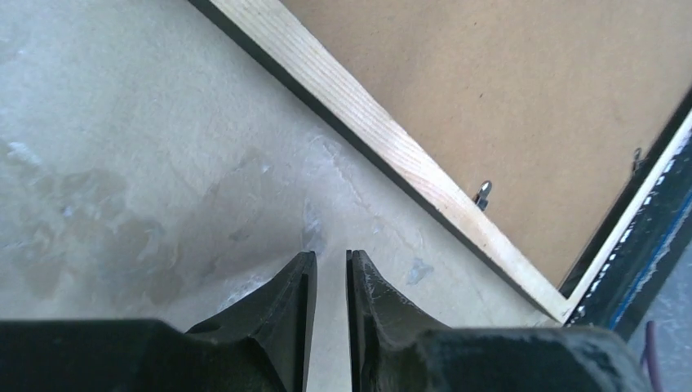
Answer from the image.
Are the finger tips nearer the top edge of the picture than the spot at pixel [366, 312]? Yes
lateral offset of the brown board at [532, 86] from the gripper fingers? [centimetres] 10.3 to the right
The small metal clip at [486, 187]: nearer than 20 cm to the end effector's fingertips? Yes
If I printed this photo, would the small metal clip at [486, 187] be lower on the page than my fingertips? No
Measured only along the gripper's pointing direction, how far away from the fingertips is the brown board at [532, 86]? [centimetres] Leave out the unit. 8.6
